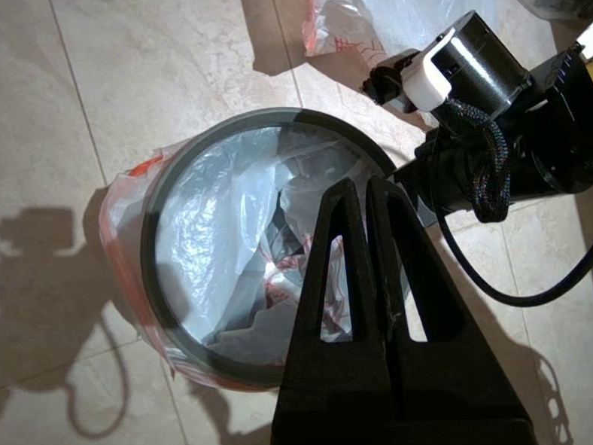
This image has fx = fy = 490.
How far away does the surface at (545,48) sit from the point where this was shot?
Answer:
Depth: 86 cm.
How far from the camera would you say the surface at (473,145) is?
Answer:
Roughly 28 cm.
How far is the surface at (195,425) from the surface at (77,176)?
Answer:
Close to 39 cm.
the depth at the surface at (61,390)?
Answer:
Close to 68 cm.
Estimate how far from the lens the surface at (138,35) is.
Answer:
Depth: 71 cm.
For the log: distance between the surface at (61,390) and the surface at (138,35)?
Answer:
I get 51 cm.
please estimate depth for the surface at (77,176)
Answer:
I'd say 69 cm.
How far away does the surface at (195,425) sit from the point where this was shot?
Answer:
Depth: 73 cm.
